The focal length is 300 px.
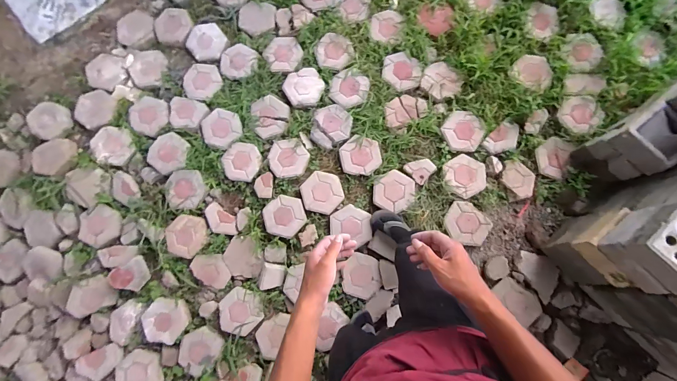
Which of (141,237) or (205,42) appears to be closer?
(141,237)

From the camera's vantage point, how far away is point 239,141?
1528 millimetres

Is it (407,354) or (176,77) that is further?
(176,77)

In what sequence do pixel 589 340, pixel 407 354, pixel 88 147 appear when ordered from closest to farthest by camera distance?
pixel 407 354
pixel 589 340
pixel 88 147

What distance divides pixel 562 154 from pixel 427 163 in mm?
648

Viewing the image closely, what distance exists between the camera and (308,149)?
151.5 centimetres

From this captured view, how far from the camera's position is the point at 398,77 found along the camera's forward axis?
151.4 centimetres

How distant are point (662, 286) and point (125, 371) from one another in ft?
6.932

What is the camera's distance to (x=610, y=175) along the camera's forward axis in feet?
4.287

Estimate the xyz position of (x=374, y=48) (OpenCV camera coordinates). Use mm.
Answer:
(186, -735, 1535)

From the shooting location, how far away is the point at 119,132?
1563 millimetres

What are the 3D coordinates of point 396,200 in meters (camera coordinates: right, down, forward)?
(0.282, 0.046, 1.433)

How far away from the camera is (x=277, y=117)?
153.6cm

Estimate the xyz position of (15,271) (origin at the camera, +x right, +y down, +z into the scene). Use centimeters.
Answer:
(-163.2, 40.9, 149.9)

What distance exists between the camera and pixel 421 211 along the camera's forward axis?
1440 mm

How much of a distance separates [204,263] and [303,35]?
1.269 meters

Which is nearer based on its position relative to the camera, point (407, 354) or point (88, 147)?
point (407, 354)

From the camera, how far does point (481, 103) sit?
144.7cm

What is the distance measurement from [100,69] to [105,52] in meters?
0.119

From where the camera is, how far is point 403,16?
5.085 ft

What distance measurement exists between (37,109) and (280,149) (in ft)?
4.239

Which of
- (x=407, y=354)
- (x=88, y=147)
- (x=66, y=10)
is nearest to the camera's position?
(x=407, y=354)

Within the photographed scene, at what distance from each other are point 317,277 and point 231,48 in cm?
154.1
